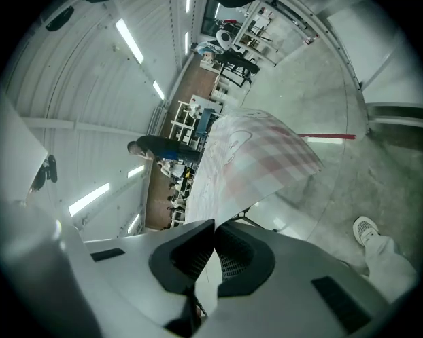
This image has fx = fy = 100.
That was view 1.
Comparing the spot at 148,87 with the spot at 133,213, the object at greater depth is the spot at 133,213.
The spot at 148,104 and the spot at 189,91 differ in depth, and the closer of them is the spot at 148,104.
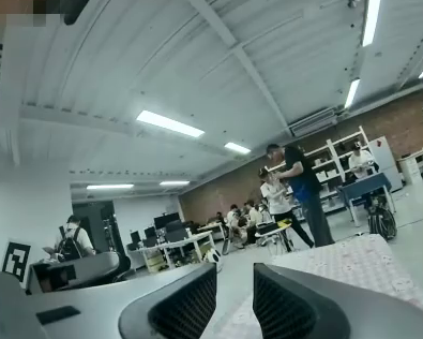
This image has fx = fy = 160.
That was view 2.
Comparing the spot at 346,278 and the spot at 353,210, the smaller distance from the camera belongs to the spot at 346,278.
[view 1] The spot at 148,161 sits 2.99 m from the camera.
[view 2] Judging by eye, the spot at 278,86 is 2.74 m from the camera.
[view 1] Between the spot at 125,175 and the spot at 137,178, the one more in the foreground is the spot at 125,175.
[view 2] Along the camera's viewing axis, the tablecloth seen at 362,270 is 0.38 m out.
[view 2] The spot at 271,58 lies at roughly 2.12 m from the camera.
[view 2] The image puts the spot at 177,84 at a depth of 2.26 m.
